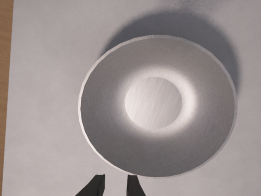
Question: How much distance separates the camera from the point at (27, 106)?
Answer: 26.7 cm

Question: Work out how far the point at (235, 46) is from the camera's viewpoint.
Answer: 21.3 cm

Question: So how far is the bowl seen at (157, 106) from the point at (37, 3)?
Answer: 20.0 cm

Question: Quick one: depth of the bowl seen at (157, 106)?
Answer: 24.4 cm

